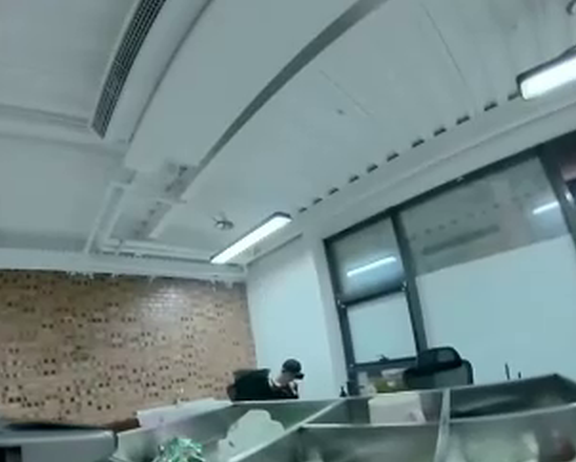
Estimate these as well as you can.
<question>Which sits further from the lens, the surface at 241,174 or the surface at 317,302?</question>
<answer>surface at 317,302</answer>
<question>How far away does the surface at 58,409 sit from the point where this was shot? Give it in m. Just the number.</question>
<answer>2.04</answer>
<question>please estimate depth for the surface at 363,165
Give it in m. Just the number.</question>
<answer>3.17</answer>
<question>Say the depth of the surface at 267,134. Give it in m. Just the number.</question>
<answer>2.54</answer>
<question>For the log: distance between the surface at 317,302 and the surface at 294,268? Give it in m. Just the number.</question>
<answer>0.59</answer>
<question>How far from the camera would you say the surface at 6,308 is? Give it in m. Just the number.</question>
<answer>2.18</answer>
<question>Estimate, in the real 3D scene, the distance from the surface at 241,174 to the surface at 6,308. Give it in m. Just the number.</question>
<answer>2.87</answer>
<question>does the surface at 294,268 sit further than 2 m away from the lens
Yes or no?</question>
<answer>Yes</answer>
